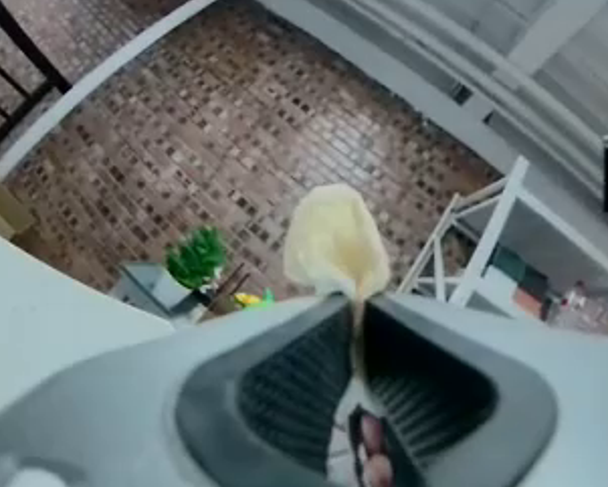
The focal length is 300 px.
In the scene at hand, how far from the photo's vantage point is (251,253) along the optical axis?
1546mm

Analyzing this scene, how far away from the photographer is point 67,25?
1598mm

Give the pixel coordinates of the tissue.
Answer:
[336, 235]

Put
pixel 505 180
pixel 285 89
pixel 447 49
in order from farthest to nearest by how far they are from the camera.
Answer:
pixel 285 89, pixel 447 49, pixel 505 180

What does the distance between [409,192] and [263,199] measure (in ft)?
2.590

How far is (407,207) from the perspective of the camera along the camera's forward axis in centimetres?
160.2

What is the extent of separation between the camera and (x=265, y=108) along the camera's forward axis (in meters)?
1.615

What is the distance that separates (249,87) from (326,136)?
0.552m

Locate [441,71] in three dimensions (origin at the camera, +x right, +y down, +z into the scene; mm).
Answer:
(990, -1191, 1794)

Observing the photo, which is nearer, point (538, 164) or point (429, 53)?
point (429, 53)

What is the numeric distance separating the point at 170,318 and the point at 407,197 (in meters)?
1.268

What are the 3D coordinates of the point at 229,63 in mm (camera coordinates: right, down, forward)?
(-492, -1066, 1629)

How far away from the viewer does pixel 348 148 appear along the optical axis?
1623 mm

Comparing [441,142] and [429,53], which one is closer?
[429,53]

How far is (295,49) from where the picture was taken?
1662 millimetres

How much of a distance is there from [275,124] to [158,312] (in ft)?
3.761

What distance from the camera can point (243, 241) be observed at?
1.548 metres

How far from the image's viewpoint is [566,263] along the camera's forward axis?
3.768ft
